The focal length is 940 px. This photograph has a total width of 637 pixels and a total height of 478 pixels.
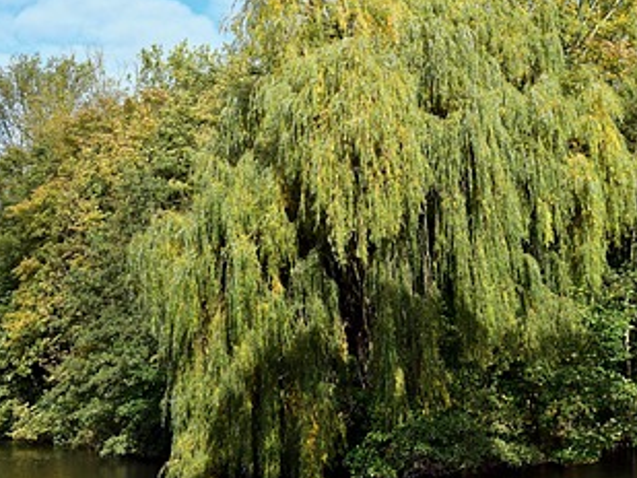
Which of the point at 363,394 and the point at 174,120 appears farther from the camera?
the point at 174,120

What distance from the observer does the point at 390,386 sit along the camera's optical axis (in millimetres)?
17042

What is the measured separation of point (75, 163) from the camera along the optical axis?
33520 mm

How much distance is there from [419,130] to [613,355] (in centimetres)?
674

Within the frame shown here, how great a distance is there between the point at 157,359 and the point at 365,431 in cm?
629

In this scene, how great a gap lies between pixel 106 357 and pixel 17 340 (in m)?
7.95

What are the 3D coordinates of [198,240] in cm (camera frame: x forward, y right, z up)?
(1770, -216, 0)

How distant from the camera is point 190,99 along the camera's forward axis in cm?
3031

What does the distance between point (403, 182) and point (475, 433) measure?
546 cm

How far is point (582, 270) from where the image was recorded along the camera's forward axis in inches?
712

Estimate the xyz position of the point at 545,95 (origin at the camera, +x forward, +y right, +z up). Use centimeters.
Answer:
(1780, 439, 277)

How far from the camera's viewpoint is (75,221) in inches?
1234

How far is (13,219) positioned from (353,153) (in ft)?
72.1

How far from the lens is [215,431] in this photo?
1763cm

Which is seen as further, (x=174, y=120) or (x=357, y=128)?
(x=174, y=120)

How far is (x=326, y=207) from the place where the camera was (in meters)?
16.4

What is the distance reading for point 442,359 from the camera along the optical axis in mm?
17647

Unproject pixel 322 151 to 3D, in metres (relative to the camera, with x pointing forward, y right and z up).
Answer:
(16.28, 0.07, 1.51)

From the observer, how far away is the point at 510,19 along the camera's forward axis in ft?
62.5

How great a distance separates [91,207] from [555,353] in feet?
57.8

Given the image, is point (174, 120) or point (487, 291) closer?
point (487, 291)
